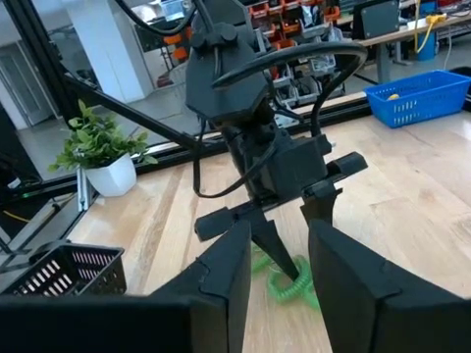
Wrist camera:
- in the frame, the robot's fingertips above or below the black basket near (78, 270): above
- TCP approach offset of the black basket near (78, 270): 9 in
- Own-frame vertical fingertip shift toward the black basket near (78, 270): down
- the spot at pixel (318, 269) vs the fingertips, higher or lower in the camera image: lower
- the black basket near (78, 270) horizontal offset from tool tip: left 9 in
